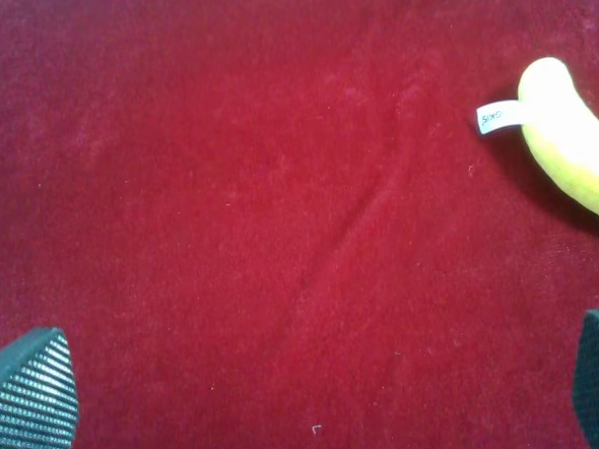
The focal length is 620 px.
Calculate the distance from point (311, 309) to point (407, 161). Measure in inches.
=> 6 inches
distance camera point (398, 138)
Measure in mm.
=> 473 millimeters
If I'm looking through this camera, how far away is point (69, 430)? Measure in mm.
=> 119 millimeters
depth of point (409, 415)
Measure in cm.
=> 36 centimeters
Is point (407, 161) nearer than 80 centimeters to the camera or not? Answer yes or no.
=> Yes
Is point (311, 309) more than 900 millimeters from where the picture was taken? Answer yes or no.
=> No
